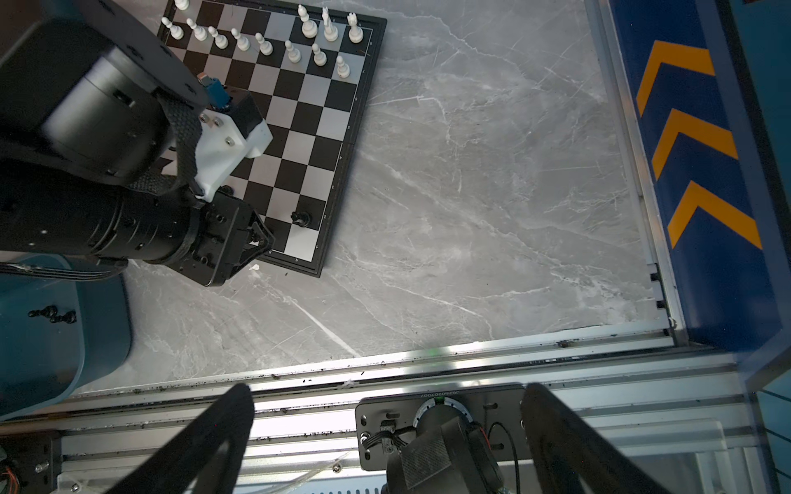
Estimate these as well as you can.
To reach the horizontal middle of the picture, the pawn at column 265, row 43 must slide right.
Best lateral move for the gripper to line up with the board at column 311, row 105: left.
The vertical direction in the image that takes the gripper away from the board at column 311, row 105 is down.
